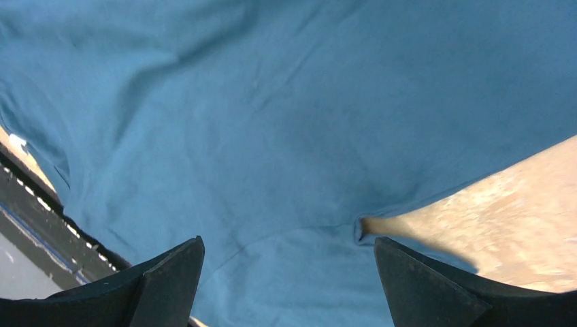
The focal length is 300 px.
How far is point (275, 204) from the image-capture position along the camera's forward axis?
0.744 ft

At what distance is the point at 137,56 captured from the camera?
0.707 feet

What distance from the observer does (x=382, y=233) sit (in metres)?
0.21

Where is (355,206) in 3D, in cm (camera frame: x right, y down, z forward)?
(4.3, 2.7, 20.6)

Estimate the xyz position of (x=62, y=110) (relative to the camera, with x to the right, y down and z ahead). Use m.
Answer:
(-0.210, -0.051, 0.265)

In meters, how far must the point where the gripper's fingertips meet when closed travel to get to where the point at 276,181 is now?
0.07

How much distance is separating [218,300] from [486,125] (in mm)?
267

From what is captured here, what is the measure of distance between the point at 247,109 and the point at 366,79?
0.08 meters

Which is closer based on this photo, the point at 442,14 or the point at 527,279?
the point at 442,14

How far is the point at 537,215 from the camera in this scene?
0.568 feet

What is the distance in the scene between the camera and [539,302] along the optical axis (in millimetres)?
51

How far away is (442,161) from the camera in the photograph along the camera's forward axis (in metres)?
0.18

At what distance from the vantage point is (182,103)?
0.21 m

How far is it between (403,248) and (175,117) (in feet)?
0.59

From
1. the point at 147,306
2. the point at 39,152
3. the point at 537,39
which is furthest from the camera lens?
the point at 39,152

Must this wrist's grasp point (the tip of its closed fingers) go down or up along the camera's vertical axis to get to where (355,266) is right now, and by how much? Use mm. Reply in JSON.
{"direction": "down", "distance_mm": 40}

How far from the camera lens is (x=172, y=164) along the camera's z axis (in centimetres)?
24.6

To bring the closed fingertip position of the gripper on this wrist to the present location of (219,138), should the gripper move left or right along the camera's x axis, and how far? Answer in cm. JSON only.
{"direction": "left", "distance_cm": 5.1}

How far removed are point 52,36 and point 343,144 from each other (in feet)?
0.81

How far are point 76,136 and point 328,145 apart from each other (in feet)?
0.78

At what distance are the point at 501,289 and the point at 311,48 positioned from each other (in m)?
0.15

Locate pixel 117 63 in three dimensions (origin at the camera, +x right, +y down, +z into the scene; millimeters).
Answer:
(-135, -80, 224)

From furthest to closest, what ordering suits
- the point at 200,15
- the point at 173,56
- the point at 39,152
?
1. the point at 39,152
2. the point at 173,56
3. the point at 200,15

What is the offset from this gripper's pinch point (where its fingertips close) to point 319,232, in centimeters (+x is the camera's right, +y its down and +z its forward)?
(2.2, 1.3, 7.7)

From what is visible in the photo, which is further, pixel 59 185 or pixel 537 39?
pixel 59 185

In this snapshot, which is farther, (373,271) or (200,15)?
(373,271)

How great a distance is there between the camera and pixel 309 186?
8.25 inches
